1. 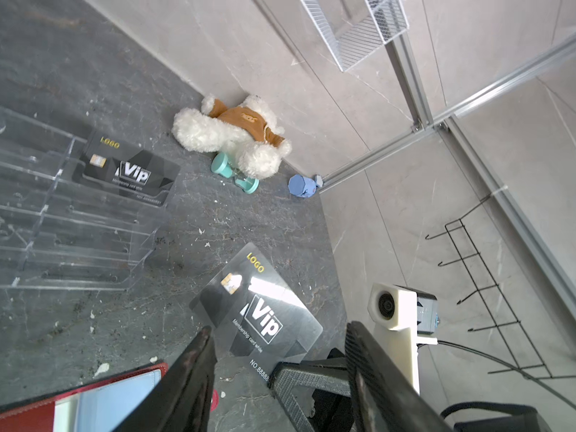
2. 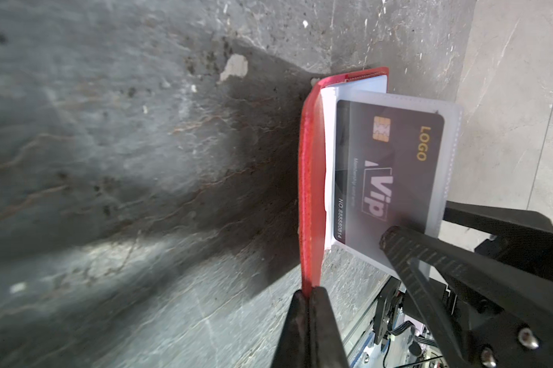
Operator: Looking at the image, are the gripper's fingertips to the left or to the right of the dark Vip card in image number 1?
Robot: right
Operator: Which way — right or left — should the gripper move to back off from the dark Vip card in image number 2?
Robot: left
